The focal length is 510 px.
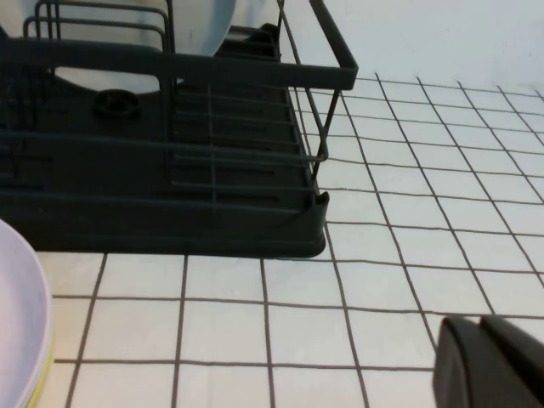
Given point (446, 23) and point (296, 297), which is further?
point (446, 23)

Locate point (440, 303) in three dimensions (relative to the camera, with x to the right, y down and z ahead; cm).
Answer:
(10.9, 5.8, 32.1)

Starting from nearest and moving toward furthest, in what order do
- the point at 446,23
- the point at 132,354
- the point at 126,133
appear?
1. the point at 132,354
2. the point at 126,133
3. the point at 446,23

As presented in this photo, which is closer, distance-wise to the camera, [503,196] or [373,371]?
[373,371]

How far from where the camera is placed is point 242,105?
41.3 centimetres

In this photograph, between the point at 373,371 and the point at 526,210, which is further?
the point at 526,210

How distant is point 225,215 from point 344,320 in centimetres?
9.3

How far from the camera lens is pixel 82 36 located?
37.8 centimetres

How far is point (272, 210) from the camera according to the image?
315 millimetres

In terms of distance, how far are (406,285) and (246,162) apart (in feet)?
0.431

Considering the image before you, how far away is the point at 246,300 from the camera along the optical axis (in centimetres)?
29.0

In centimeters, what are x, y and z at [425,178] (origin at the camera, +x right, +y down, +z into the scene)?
(13.3, -2.7, 42.8)

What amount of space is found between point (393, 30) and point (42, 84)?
1.138 ft

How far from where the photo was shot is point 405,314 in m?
0.308

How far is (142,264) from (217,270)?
0.042 meters

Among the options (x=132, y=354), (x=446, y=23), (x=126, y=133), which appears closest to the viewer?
(x=132, y=354)

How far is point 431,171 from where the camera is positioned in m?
0.436

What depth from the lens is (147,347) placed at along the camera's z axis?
0.848 feet

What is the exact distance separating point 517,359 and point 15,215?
0.878ft

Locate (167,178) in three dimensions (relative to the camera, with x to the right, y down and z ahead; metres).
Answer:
(-0.061, -0.020, 0.323)

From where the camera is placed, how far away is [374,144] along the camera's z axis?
0.452m

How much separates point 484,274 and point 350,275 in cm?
9.6

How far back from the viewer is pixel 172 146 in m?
0.272
